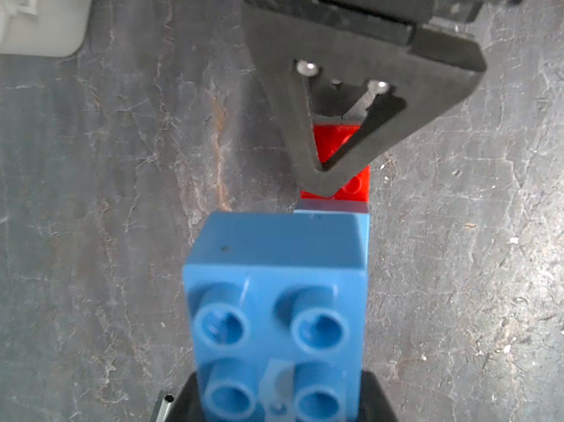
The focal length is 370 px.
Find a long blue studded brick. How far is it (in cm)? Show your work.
Location: (274, 269)
Opposite edges: (197, 367), (360, 370)
Apparent size = √((360 − 197)² + (370 − 367)²) = 163 px
Real size ≈ 3.0 cm
Depth = focal length × real size ÷ apparent size = 370 × 3.0 ÷ 163 = 6.8 cm
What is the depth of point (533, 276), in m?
0.215
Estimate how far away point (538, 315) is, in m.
0.218
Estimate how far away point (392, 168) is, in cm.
22.0
